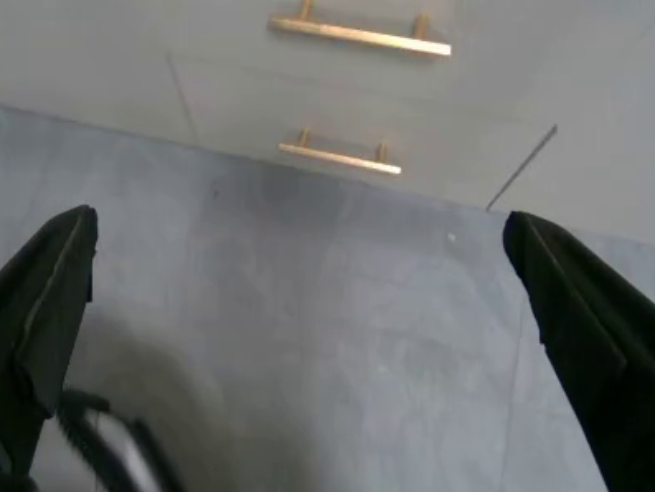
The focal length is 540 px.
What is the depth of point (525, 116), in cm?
56.0
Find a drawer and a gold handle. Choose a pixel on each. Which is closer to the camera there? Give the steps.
Drawer: at (459, 149), depth ~ 64.6 cm
Gold handle: at (438, 47), depth ~ 47.0 cm
Depths: 47.0 < 64.6
Closer to the camera: gold handle
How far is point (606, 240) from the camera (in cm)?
83.8
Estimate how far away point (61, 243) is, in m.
0.111
